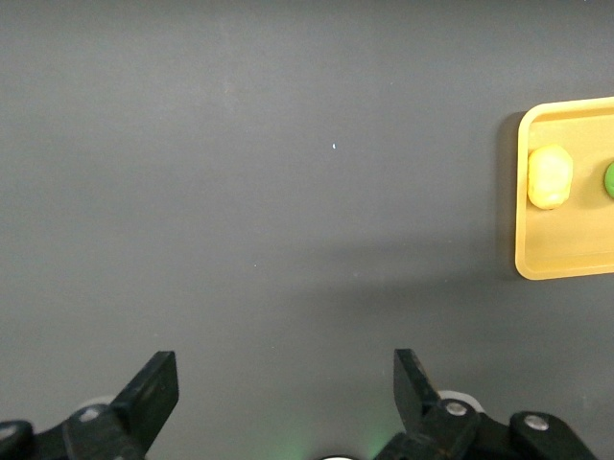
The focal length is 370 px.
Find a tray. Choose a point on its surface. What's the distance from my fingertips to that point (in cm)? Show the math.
Where the fingertips would meet: pixel (286, 374), depth ≈ 16.4 cm
Tray: pixel (563, 241), depth ≈ 58.7 cm
Ahead = object depth - fingertip depth = 58.7 - 16.4 = 42.3 cm
Right of the fingertips ≈ 41.4 cm
Down from the fingertips ≈ -5.0 cm
Total distance = √(ahead² + right² + down²) = √(42.3² + 41.4² + (-5.0)²) = 59.4 cm
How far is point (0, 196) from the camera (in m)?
0.559
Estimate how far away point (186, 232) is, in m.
0.576
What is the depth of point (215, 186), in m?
0.562
